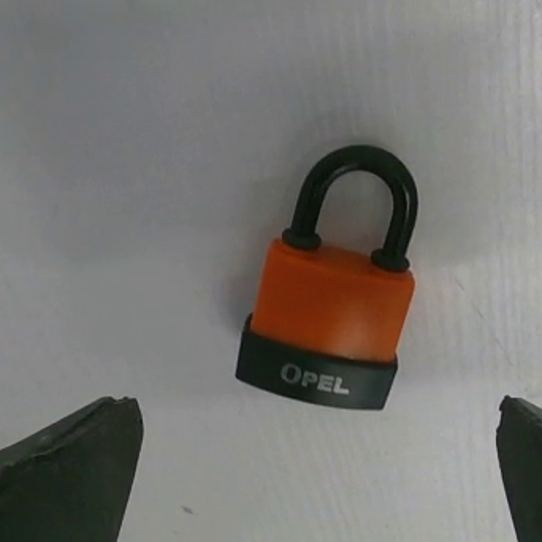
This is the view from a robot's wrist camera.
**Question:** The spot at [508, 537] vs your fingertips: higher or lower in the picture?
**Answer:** lower

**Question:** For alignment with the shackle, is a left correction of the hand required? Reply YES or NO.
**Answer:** NO

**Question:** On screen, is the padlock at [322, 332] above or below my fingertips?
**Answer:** above

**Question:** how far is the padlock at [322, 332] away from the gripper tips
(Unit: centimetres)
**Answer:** 2.8

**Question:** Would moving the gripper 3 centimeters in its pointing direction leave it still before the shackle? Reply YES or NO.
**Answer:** YES

